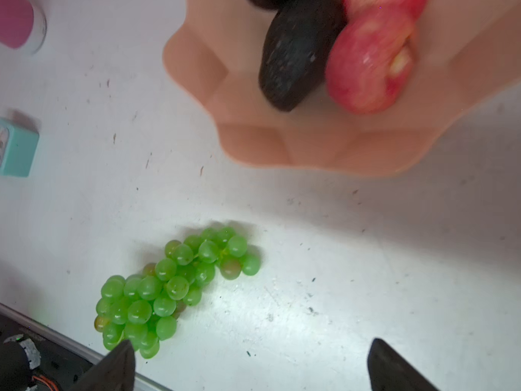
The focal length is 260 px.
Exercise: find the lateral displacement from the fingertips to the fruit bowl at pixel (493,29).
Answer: 15.3 cm to the right.
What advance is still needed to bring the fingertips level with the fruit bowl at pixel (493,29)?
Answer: Approx. 12.3 cm.
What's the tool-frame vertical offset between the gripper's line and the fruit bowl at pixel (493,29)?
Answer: 10.9 cm up.
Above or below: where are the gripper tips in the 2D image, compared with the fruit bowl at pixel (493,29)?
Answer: Below.
